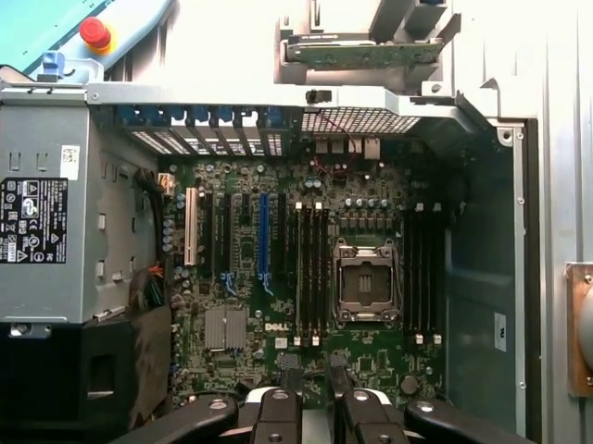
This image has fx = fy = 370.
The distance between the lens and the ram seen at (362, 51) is 0.382 metres.
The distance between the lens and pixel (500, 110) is 0.281 metres.
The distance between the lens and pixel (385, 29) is 0.425 metres.
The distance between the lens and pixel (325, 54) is 0.389 metres.
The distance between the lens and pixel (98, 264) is 0.295 metres.
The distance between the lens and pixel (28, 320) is 0.268 metres.
